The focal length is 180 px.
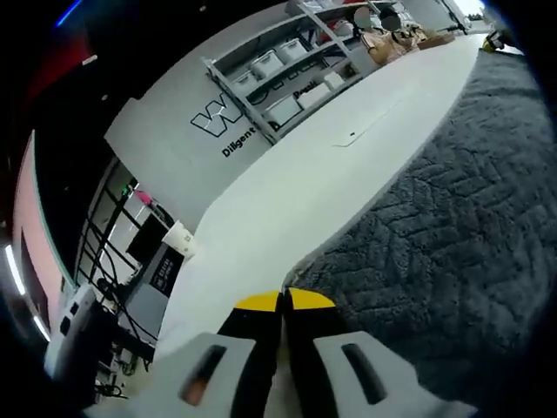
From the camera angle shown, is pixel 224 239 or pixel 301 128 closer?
pixel 224 239

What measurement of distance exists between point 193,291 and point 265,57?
2143mm

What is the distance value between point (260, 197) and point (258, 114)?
1.662 metres

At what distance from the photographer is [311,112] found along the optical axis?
2.243m

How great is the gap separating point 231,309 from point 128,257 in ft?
14.216

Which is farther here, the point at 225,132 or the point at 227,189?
the point at 225,132

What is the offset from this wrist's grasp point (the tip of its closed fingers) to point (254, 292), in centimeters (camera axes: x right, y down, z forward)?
(-2.3, 2.7, 3.2)

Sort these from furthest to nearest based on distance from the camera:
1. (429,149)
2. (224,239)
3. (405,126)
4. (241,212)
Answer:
1. (241,212)
2. (224,239)
3. (405,126)
4. (429,149)

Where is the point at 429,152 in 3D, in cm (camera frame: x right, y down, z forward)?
(12.8, -4.8, 11.6)

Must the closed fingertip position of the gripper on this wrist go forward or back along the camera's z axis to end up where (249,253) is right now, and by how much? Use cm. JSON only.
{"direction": "forward", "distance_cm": 9.5}

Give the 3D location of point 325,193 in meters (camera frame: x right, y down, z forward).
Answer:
(0.048, -0.016, 0.199)

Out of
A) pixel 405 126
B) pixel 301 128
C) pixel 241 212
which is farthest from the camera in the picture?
pixel 301 128

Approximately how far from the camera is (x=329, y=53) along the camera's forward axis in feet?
6.903

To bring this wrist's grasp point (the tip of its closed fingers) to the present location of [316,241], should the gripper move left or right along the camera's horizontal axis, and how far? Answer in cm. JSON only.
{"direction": "right", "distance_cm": 3.2}

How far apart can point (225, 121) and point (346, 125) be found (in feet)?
7.595

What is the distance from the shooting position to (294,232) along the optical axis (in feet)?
0.610

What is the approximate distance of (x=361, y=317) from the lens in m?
0.074

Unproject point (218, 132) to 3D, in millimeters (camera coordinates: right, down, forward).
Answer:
(-853, -1020, 2235)

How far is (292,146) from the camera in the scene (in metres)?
0.503

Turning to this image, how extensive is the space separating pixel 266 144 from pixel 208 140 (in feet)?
2.649

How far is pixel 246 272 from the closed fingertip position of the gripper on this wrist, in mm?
79

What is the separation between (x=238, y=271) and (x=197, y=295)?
0.099m

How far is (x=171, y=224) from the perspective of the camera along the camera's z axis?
6.921ft

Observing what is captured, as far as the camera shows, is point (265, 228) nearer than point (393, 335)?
No

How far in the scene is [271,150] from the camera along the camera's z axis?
0.747 metres

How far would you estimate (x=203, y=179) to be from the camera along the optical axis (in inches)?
91.57

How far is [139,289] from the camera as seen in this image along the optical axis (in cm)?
125.9
